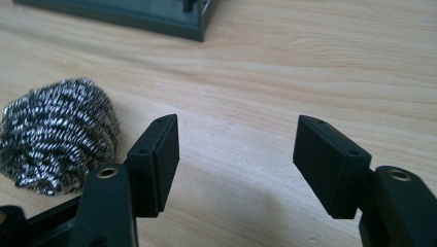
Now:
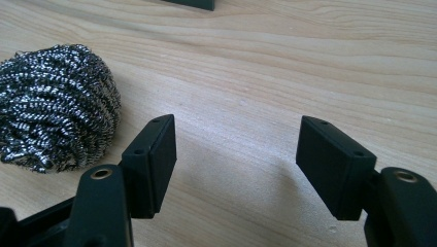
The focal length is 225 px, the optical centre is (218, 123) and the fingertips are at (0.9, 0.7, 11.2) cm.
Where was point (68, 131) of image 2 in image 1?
[76, 157]
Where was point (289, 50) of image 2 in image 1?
[271, 78]
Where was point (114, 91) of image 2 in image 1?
[115, 119]
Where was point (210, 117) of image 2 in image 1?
[201, 140]
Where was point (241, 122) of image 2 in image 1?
[229, 144]
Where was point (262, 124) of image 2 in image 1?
[248, 145]
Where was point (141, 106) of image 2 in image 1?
[138, 131]
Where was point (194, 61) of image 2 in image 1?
[186, 88]
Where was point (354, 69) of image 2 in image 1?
[328, 94]
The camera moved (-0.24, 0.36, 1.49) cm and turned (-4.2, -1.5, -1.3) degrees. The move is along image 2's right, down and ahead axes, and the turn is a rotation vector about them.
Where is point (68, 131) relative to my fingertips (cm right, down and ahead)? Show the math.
Match in image 1: (76, 157)
Lens distortion: small
With the camera's turn undone = (76, 157) rotated by (4.2, 1.5, 1.3) degrees = (85, 137)
Disparity in x = 85 - 68 = 17 px
Pixels from centre = 85 - 218 = -133 px
Depth = (focal length * move right - pixels from centre * move ahead) / disparity = (225 * (-0.24) - (-133) * 1.49) / 17 = (-54 - (-198.17)) / 17 = 144.17 / 17 = 8.5 cm
Right of the camera = (x - centre x) * depth / focal length = (68 - 218) * 8.5 / 225 = -5.7 cm
Down from the camera = (y - centre y) * depth / focal length = (131 - 123) * 8.5 / 225 = 0.3 cm
From the fingertips = (right, down, depth) - fingertips = (-5.7, 0.3, 8.5) - (0.9, 0.7, 11.2) = (-6.6, -0.4, -2.7) cm
Between the fingers? no
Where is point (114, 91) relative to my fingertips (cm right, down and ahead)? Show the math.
Match in image 1: (115, 119)
Lens distortion: small
With the camera's turn undone = (115, 119) rotated by (4.2, 1.5, 1.3) degrees = (122, 100)
Disparity in y = 100 - 91 = 9 px, too small to triangulate
Depth ≈ 12.1 cm
Right of the camera = (x - centre x) * depth / focal length = (114 - 218) * 12.1 / 225 = -5.6 cm
Down from the camera = (y - centre y) * depth / focal length = (91 - 123) * 12.1 / 225 = -1.7 cm
From the fingertips = (right, down, depth) - fingertips = (-5.6, -1.7, 12.1) - (0.9, 0.7, 11.2) = (-6.5, -2.4, 0.9) cm
Between the fingers? no
